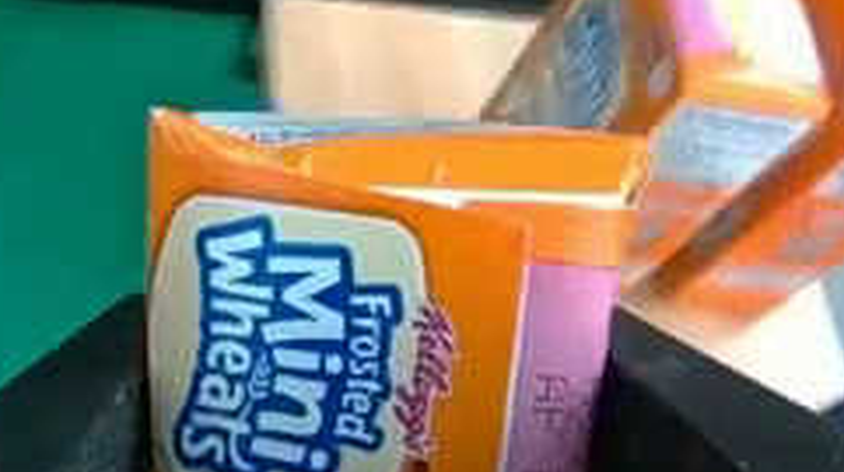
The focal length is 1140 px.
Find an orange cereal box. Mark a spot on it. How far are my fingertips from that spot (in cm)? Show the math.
Where the fingertips would meet: pixel (387, 354), depth: about 10.9 cm
Orange cereal box: pixel (379, 253), depth: about 8.4 cm
Ahead = object depth - fingertip depth = 8.4 - 10.9 = -2.5 cm
Right of the fingertips: about -0.3 cm
Down from the fingertips: about -1.2 cm
Total distance = sqrt(ahead^2 + right^2 + down^2) = sqrt((-2.5)^2 + (-0.3)^2 + (-1.2)^2) = 2.8 cm
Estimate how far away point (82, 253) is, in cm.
39.5
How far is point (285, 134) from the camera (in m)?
0.090
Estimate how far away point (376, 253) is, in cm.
8.4
